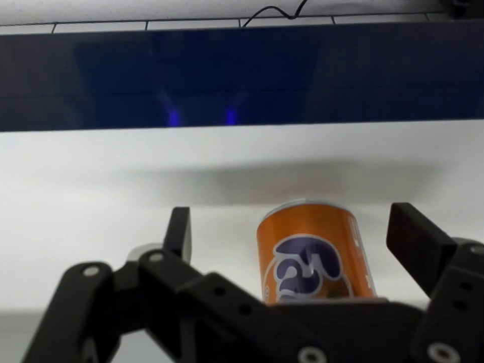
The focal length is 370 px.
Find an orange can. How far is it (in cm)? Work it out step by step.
Position in the image: (314, 267)
Edges: (258, 254), (362, 246)
Size in the image = √((362 − 258)² + (254 − 246)²) = 104 px
Physical size ≈ 5.5 cm
Depth = focal length × physical size ÷ size in the image = 370 × 5.5 ÷ 104 = 19.6 cm
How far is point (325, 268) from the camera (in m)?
0.18
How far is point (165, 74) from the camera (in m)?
0.18
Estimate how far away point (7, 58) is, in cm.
18.6
